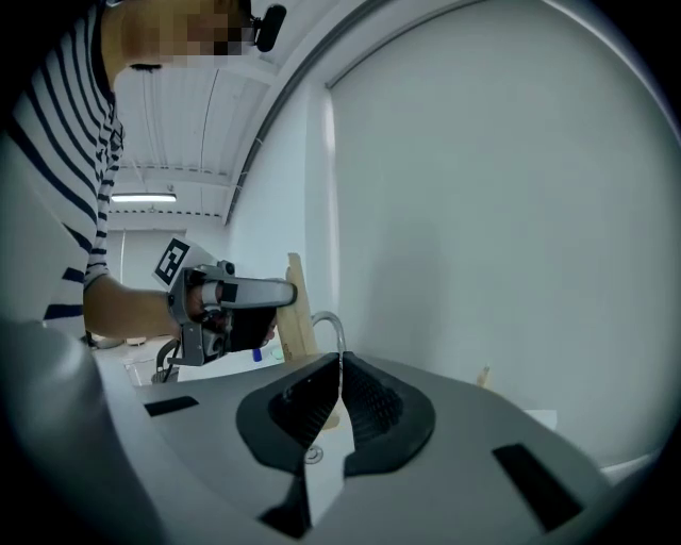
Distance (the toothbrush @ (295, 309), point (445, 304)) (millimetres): 423
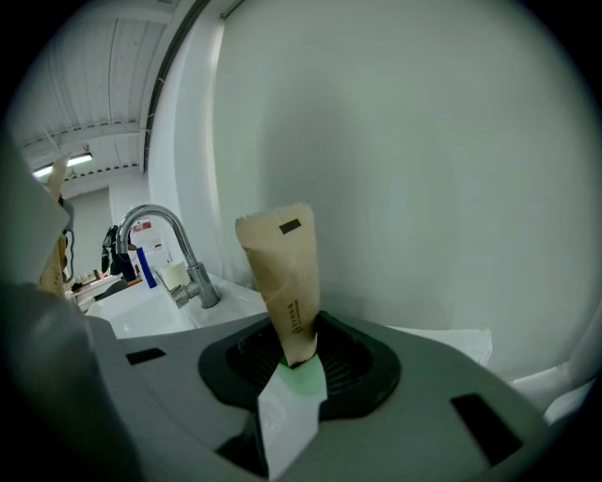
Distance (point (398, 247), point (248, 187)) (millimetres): 423
